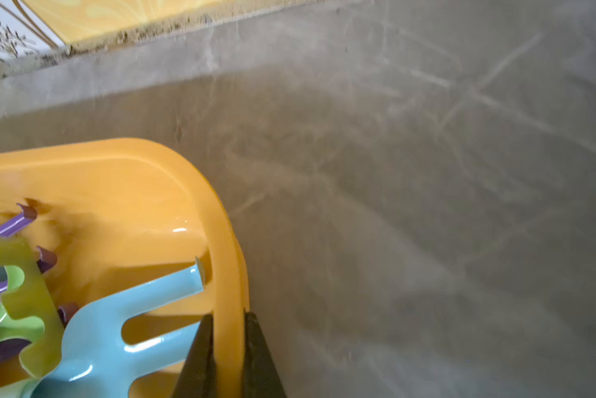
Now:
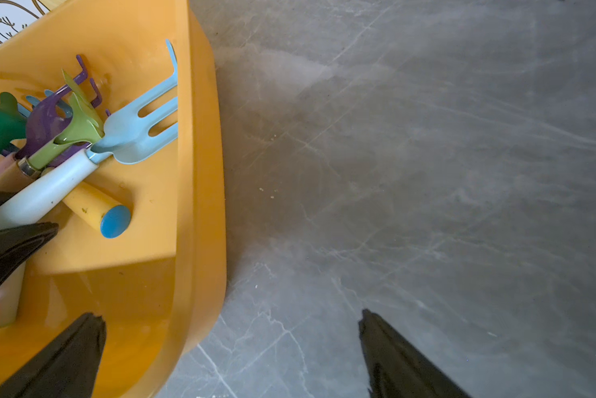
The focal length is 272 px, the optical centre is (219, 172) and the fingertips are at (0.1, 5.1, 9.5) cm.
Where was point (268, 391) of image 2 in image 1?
out of view
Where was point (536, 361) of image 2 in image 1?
out of view
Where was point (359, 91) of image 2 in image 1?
[502, 340]
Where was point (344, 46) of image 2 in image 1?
[478, 246]
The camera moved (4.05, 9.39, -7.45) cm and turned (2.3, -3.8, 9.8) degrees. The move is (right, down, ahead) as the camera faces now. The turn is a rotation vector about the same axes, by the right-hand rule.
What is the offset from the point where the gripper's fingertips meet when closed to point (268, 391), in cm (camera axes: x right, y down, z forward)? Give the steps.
Match in image 1: out of view, so can't triangulate
Depth ~ 15.1 cm
Right of the camera ~ 2.7 cm
Down from the camera ~ 11.4 cm
From the fingertips = (right, down, depth) - fingertips = (2.7, 11.4, 15.1) - (0.1, 5.1, 9.5) = (2.6, 6.3, 5.6) cm
Is that point where the fingertips would close? no
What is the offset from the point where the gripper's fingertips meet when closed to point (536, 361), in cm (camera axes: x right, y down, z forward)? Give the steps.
Match in image 1: out of view, so can't triangulate
Depth ~ 11.2 cm
Right of the camera ~ 13.1 cm
Down from the camera ~ 7.3 cm
From the fingertips = (right, down, depth) - fingertips = (13.1, 7.3, 11.2) - (0.1, 5.1, 9.5) = (13.0, 2.2, 1.7) cm
Is that point where the fingertips would close? no
